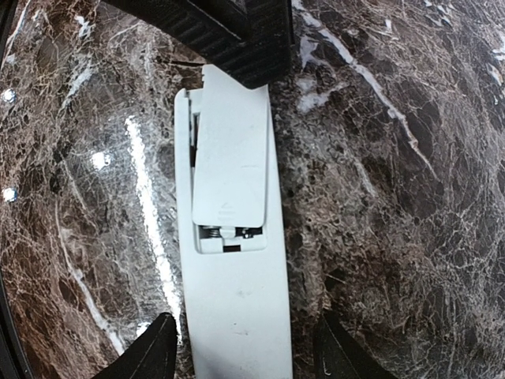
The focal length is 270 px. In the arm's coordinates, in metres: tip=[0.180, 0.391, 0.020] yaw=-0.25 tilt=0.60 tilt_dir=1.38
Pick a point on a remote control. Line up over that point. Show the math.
Remote control: at (237, 309)
Where the gripper would land: (246, 327)
Gap right in the image ~ -0.002 m
Gap up in the image ~ 0.011 m
Image right, in the arm's axes = (cos(yaw), sin(yaw)) = (cos(-0.25), sin(-0.25)) = (0.969, -0.247)
Image up, in the arm's axes = (-sin(yaw), cos(yaw)) = (0.247, 0.969)
Move = gap right * image right + gap up * image up = -0.002 * (0.969, -0.247) + 0.011 * (0.247, 0.969) = (0.001, 0.011) m
New position = tip + move = (0.180, 0.391) + (0.001, 0.011) = (0.181, 0.402) m
Distance to move = sqrt(0.001**2 + 0.011**2) = 0.011 m
Lined up already (within 0.02 m)? 0.011 < 0.02, so yes
